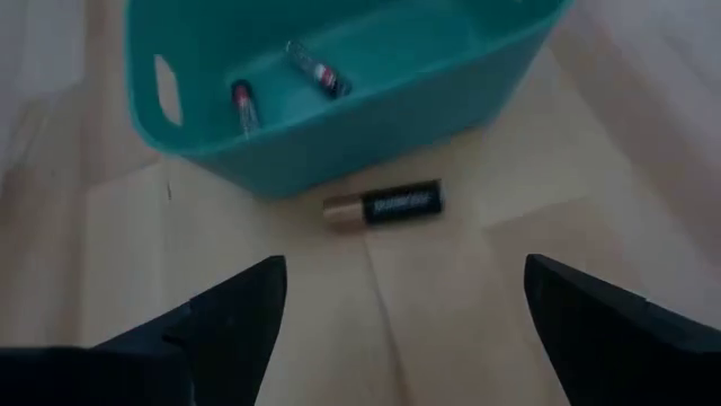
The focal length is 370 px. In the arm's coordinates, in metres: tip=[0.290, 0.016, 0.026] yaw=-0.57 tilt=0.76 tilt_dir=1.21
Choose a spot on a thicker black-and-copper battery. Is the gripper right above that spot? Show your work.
Thicker black-and-copper battery: at (383, 205)
Going straight down, the gripper lands at: (409, 289)
Gap right in the picture ≈ -0.008 m
Gap up in the picture ≈ 0.033 m
Picture right, in the arm's axes = (cos(yaw), sin(yaw)) = (cos(-0.57), sin(-0.57)) = (0.842, -0.540)
Picture up, in the arm's axes = (-sin(yaw), cos(yaw)) = (0.540, 0.842)
Move = gap right × picture right + gap up × picture up = -0.008 × (0.842, -0.540) + 0.033 × (0.540, 0.842) = (0.011, 0.032) m
New position = tip + move = (0.290, 0.016) + (0.011, 0.032) = (0.301, 0.048) m
Distance to move = √(0.011² + 0.032²) = 0.034 m
Lined up (within 0.02 m)? 0.034 ≥ 0.02, so no
